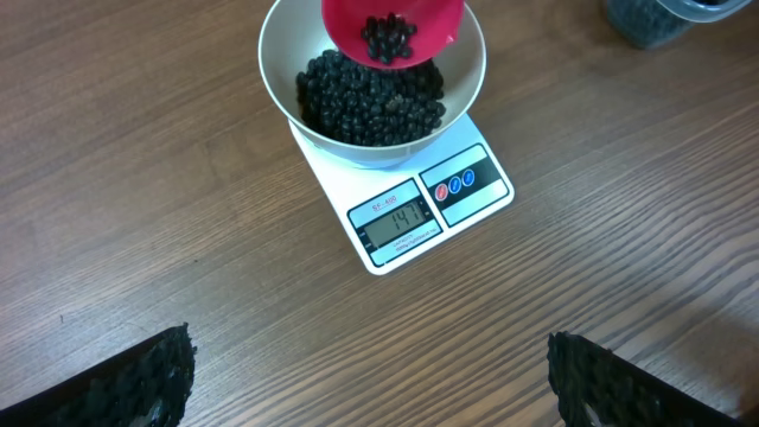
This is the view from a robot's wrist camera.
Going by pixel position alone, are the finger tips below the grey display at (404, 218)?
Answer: yes
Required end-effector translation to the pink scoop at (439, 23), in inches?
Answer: right: 1.5, up: 2.9 and forward: 8.4
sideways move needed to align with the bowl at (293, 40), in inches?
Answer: left: 2.8
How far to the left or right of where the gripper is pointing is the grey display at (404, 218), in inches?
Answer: right: 0.8
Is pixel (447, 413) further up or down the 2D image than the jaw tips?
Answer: down
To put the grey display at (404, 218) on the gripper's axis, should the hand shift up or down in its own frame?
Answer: down
